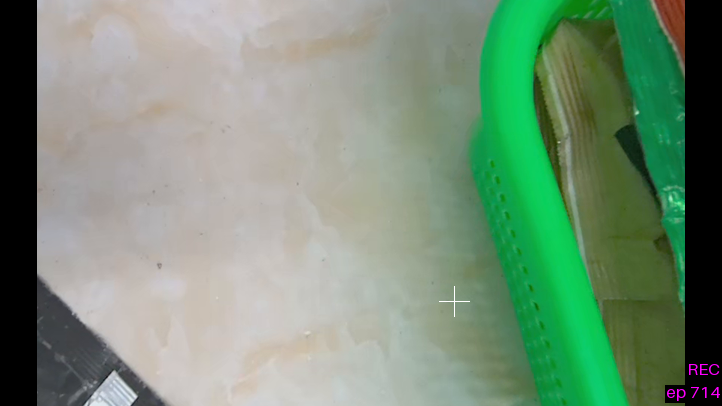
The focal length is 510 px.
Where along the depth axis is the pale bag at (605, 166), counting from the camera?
0.233 metres
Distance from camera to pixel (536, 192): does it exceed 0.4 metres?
no
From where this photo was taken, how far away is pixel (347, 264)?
0.255 metres
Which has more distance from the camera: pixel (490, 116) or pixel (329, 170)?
pixel (329, 170)
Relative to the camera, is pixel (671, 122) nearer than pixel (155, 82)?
yes
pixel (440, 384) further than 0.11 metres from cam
yes
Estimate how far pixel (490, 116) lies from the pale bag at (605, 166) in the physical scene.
0.072 metres
